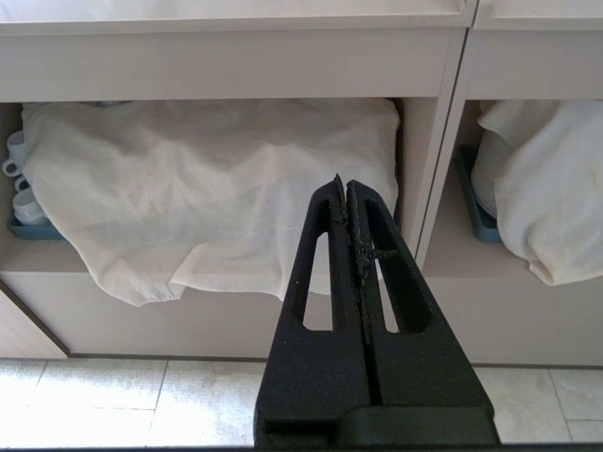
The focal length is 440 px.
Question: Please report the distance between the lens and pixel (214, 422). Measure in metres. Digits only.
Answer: 1.06

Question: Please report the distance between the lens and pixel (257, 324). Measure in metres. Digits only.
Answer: 0.99

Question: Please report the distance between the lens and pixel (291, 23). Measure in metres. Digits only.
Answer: 0.47

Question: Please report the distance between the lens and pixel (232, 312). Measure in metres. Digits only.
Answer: 0.95

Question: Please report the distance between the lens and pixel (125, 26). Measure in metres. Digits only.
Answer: 0.48

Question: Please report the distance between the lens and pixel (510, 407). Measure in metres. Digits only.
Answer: 1.04

